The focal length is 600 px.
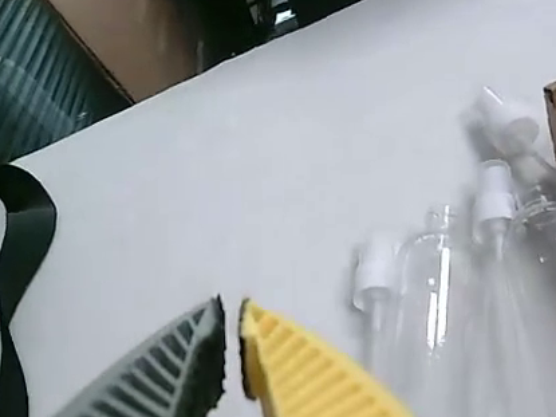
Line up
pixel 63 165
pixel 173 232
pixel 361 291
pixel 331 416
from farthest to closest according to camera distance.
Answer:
pixel 63 165 → pixel 173 232 → pixel 361 291 → pixel 331 416

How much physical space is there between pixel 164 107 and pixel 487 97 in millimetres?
291

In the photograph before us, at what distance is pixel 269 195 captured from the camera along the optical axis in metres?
0.402

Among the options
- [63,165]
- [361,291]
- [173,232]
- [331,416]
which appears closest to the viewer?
[331,416]

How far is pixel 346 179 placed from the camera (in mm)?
376

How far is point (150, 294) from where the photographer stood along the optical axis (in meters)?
0.399

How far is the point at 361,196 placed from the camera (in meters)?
0.361

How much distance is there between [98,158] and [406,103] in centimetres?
29.0

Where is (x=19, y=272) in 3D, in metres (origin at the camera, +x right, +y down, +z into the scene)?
(-0.206, 0.051, 0.478)

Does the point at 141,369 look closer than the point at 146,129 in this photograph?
Yes

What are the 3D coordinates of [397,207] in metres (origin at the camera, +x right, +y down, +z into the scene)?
(0.067, -0.001, 0.343)

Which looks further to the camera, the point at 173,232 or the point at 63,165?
the point at 63,165

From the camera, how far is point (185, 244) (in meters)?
0.413

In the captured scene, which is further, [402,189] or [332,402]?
[402,189]

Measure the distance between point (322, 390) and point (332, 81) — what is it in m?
0.366

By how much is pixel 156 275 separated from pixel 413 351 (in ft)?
0.627

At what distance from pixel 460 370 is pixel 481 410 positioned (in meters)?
0.019

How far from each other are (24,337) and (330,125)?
0.265 meters

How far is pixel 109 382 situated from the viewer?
101 millimetres

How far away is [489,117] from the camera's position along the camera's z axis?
1.140ft

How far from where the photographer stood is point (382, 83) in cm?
41.7

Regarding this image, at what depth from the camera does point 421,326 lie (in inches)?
11.52

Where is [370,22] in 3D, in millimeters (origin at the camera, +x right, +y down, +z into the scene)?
(71, -144, 468)
